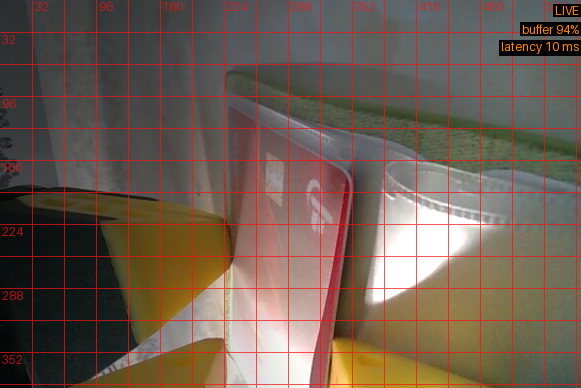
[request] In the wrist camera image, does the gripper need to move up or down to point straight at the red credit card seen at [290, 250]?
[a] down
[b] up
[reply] b
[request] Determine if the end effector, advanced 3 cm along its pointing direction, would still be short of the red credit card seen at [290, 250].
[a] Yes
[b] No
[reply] b
